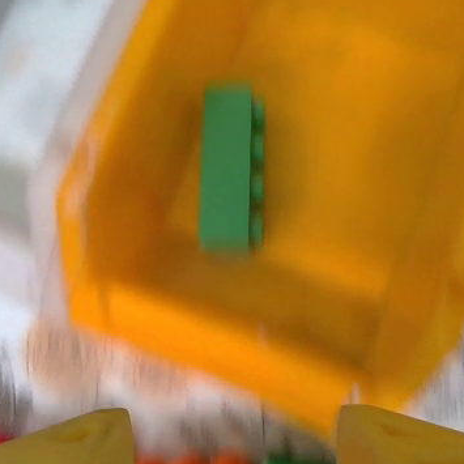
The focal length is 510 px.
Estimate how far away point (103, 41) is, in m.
0.161
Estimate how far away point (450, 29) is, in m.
0.207
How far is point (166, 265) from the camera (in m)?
0.219
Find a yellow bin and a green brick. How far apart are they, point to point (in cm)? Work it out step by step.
Yellow bin: at (462, 184), depth ≈ 15.8 cm
Green brick: at (229, 169), depth ≈ 19.2 cm
Offset in the image plane ≈ 7.3 cm
Depth offset = 19.2 − 15.8 = 3.4 cm
Straight-line distance = √(offset in the image plane² + depth offset²) = √(7.3² + 3.4²) = 8.1 cm
